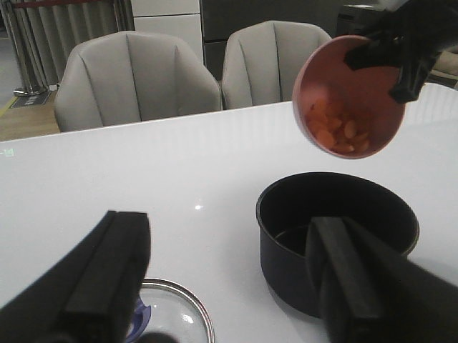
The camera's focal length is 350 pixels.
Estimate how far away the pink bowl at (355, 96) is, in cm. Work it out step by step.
True span ≈ 12.9 cm
Opposite edges: (309, 58), (390, 140)
Span in the image = sqrt((390 - 309)^2 + (140 - 58)^2) = 115 px
Distance = focal length * true span / span in the image = 350 * 12.9 / 115 = 39.3 cm
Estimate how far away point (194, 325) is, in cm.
37.0
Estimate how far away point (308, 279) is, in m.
0.340
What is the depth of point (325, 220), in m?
0.108
